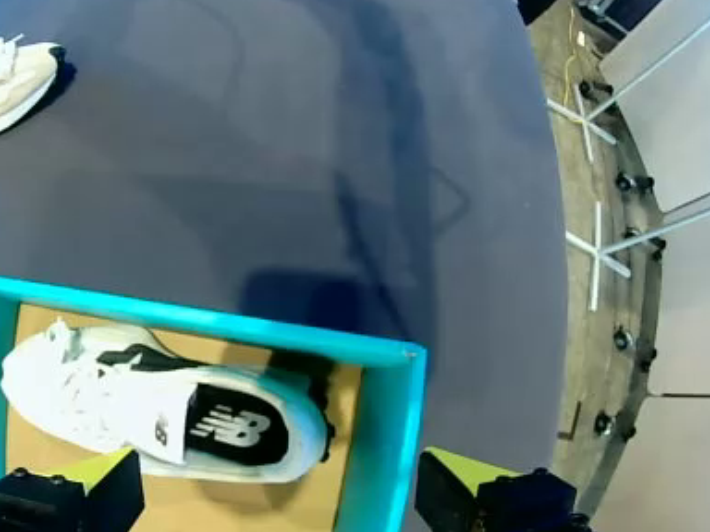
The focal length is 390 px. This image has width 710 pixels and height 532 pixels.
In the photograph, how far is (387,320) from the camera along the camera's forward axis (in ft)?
1.190

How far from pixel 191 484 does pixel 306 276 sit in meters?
0.222

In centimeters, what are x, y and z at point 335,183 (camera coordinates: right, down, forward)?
(-1.8, -8.2, 38.7)

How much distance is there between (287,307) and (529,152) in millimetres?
355

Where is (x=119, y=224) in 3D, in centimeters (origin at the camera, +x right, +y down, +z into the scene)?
(-23.1, -4.7, 33.7)

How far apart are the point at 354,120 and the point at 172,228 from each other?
0.731ft

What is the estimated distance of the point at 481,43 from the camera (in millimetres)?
489

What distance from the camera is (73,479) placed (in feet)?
0.201

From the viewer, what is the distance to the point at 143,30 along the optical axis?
0.402 m

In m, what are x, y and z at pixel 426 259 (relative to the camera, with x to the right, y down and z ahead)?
(0.071, -0.007, 0.385)

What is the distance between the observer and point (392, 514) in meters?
0.194

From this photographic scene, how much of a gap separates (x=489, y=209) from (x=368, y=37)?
0.265 m

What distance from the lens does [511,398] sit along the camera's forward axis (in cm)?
36.8

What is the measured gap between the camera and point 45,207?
325 mm

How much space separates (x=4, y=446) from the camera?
250 millimetres

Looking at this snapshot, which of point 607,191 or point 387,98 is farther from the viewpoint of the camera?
point 607,191

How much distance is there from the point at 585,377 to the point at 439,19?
1305mm

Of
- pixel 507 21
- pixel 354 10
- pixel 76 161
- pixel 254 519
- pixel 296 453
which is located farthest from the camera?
pixel 507 21

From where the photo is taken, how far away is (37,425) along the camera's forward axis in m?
0.224

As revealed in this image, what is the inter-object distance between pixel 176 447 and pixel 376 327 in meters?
0.209

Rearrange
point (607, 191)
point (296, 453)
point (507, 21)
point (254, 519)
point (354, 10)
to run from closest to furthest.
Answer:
point (296, 453) → point (254, 519) → point (354, 10) → point (507, 21) → point (607, 191)

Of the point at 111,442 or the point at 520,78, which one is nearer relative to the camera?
the point at 111,442
